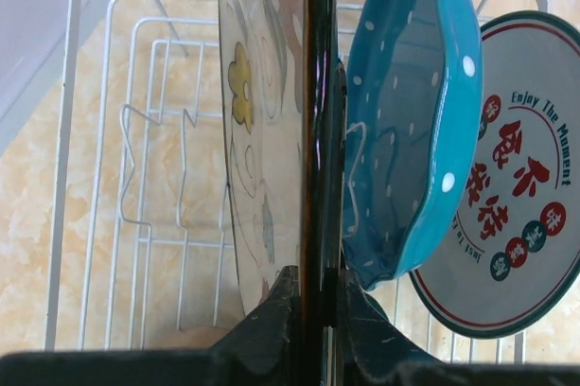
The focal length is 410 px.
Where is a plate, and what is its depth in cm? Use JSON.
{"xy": [508, 262], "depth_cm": 24.8}
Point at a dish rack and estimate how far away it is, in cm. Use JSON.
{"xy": [163, 130], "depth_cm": 37.1}
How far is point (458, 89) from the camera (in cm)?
16.2
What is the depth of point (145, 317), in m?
0.36
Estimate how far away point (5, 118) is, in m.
0.37
